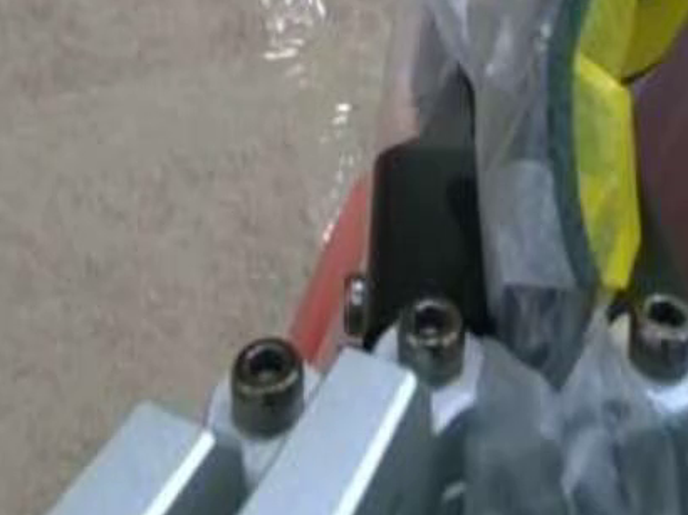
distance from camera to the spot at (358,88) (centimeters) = 55.9
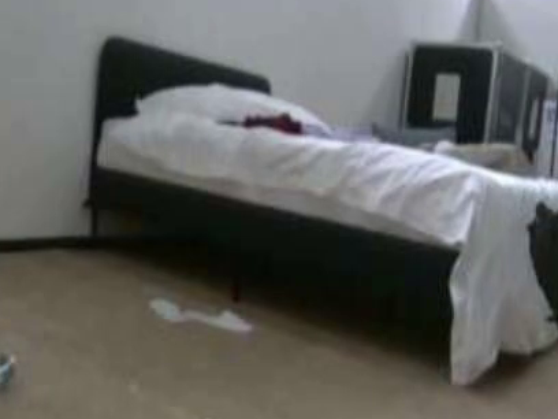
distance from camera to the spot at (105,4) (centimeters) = 333.7
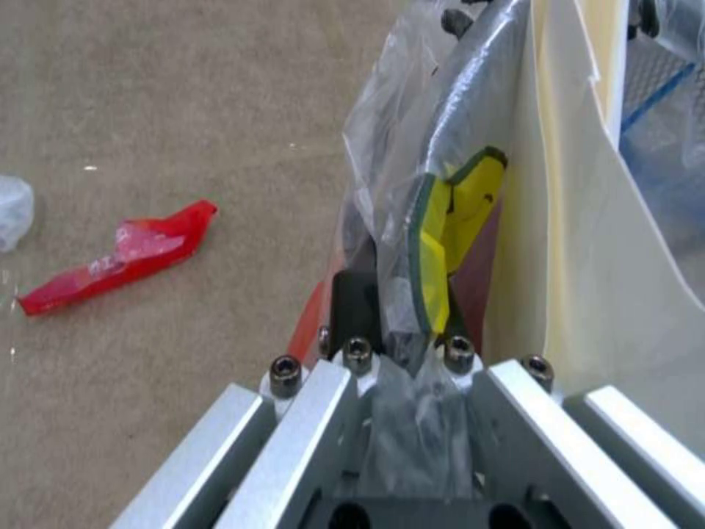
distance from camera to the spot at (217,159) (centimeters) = 58.5
